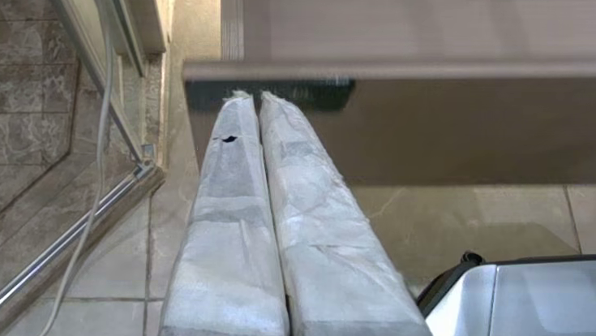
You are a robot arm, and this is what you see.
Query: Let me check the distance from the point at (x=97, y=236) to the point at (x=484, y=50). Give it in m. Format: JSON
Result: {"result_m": 0.521}
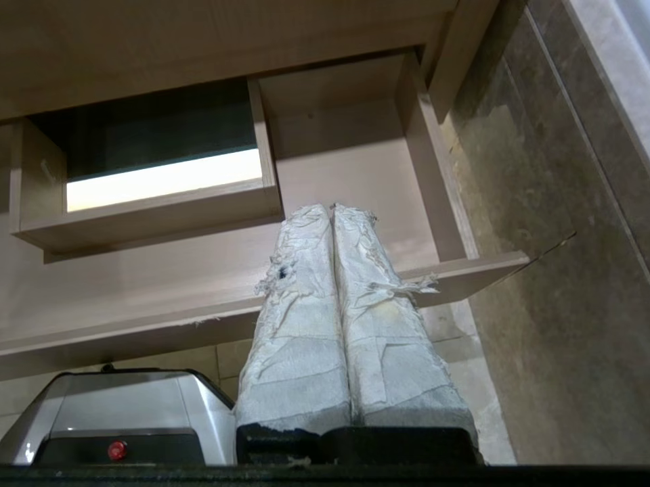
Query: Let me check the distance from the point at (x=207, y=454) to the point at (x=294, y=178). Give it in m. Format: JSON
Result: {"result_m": 0.486}
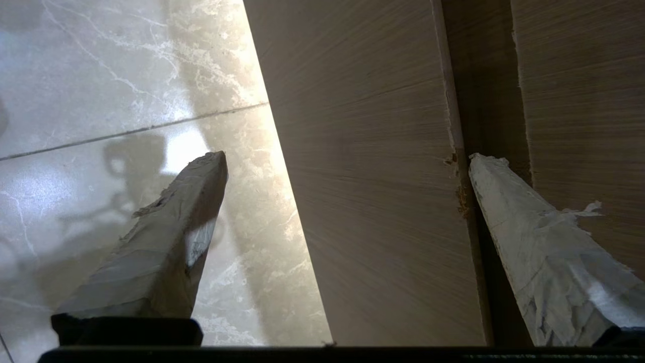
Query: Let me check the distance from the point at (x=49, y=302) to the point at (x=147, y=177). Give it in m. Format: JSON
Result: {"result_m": 0.222}
